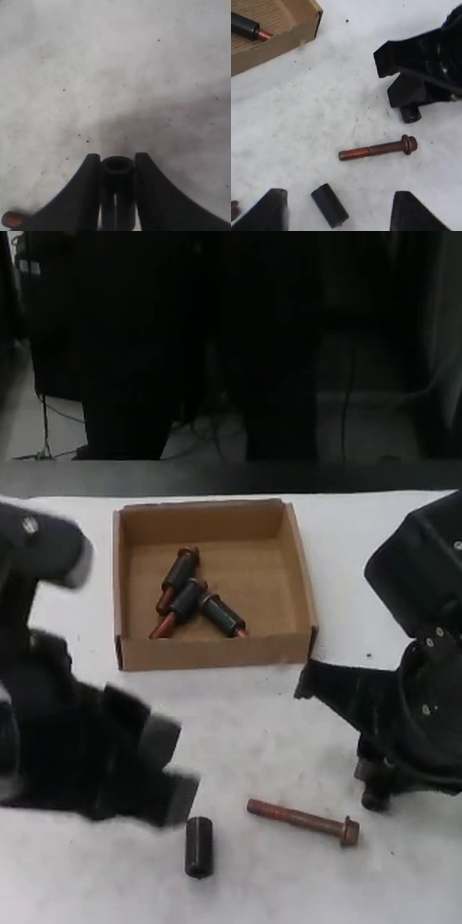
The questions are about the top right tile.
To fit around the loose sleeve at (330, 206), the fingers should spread 17 mm.
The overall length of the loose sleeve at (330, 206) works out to 34 mm.
